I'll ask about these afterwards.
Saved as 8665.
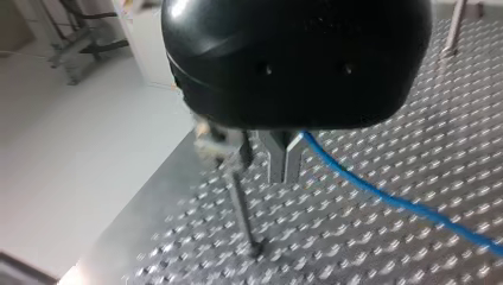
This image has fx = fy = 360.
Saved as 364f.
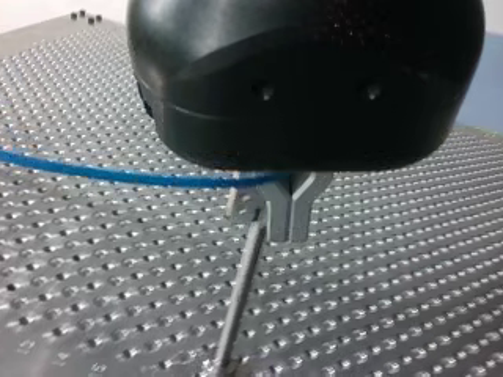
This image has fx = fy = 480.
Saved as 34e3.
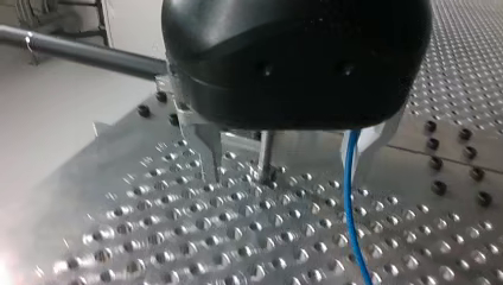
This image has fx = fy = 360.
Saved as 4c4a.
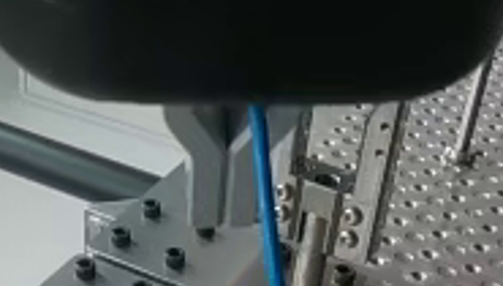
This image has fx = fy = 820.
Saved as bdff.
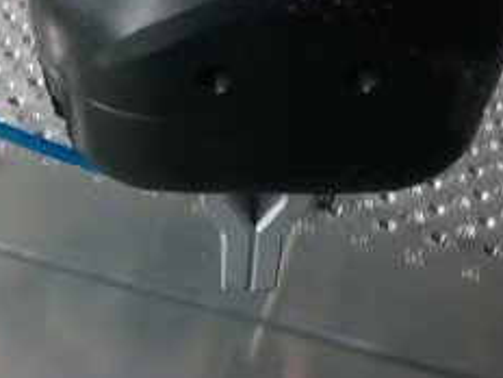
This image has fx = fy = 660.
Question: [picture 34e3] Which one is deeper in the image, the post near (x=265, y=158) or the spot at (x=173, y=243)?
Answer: The post near (x=265, y=158)

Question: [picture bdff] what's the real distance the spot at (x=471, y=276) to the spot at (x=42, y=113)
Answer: ~0.18 m

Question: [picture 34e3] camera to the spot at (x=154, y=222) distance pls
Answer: ~0.22 m

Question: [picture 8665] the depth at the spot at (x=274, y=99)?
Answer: ~0.09 m

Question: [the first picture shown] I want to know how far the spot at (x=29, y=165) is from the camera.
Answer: ~1.50 m

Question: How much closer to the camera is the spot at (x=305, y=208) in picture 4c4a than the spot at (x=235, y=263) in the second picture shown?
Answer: 0.13 m

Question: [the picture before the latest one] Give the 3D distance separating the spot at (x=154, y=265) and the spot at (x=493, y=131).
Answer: ~0.26 m

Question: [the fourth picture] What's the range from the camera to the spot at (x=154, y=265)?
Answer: ~0.38 m

